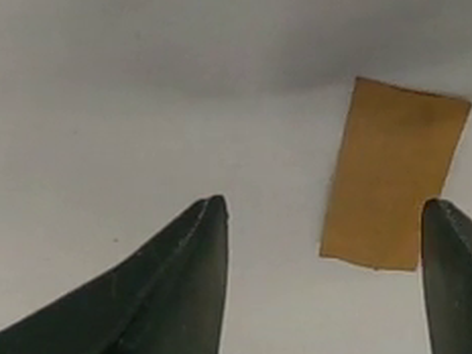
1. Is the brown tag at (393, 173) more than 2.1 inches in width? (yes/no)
No.
